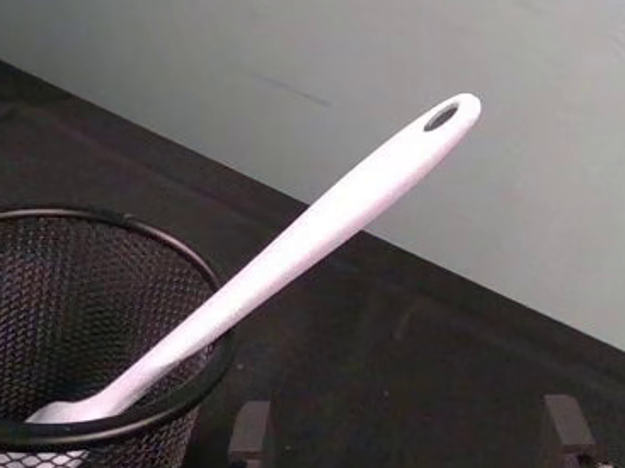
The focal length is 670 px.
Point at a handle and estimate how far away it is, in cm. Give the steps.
Location: (399, 164)
Endpoints: (100, 407), (478, 100)
Apparent size = √((478 − 100)² + (407 − 100)²) = 487 px
Actual size ≈ 13.2 cm
Depth = focal length × actual size / apparent size = 670 × 13.2 / 487 = 18.2 cm
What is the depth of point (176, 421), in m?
0.160
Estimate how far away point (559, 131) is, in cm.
69.5
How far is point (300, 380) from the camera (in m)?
0.324
